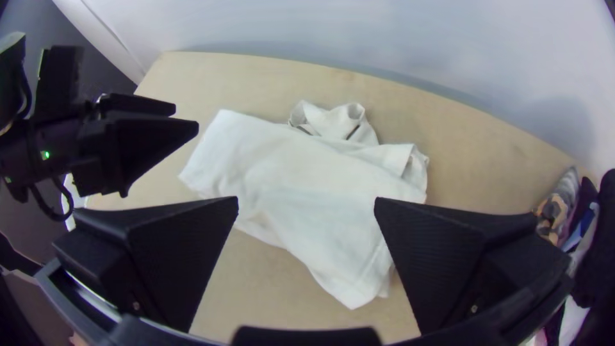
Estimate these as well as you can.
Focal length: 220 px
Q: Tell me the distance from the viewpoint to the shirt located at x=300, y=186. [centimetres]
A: 23.9 centimetres
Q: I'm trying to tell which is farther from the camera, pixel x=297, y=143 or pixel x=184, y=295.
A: pixel x=297, y=143
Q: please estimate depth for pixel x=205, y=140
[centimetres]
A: 31.5 centimetres
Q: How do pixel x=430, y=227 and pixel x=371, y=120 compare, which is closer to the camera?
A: pixel x=430, y=227
